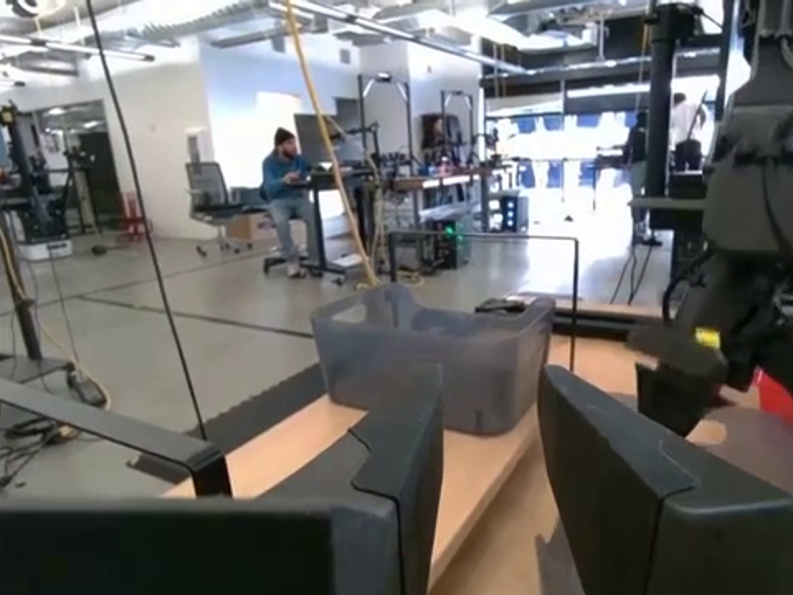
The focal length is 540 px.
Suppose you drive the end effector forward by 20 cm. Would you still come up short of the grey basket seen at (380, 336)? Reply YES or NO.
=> YES.
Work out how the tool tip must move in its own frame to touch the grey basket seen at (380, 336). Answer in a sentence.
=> You'd move 6.1 cm left, 11.9 cm down and 30.4 cm forward.
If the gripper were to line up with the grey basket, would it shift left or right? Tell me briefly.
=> Left, judging by the image.
